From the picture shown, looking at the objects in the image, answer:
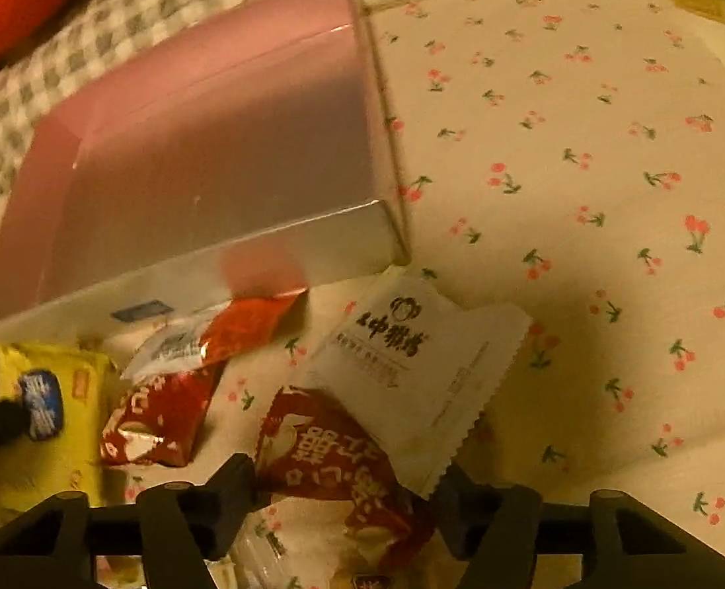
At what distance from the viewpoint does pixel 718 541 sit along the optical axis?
122 mm

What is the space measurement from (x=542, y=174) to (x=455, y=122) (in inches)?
2.13

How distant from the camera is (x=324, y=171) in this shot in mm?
244

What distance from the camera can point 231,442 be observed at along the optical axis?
0.194m

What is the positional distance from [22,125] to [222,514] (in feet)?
1.341

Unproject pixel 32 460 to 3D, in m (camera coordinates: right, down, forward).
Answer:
(-0.157, 0.076, 0.187)

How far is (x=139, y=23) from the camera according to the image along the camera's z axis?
1.008 ft

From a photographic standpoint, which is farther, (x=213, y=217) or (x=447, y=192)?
(x=213, y=217)

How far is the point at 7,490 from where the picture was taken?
0.640ft

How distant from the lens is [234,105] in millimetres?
295

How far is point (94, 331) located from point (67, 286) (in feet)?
0.235

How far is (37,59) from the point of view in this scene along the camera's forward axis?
330mm

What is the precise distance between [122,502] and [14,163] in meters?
0.341

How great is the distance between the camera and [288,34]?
0.299 meters

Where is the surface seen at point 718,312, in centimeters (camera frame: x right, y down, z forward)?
(14.0, 0.3, 15.7)

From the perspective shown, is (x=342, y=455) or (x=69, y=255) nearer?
(x=342, y=455)
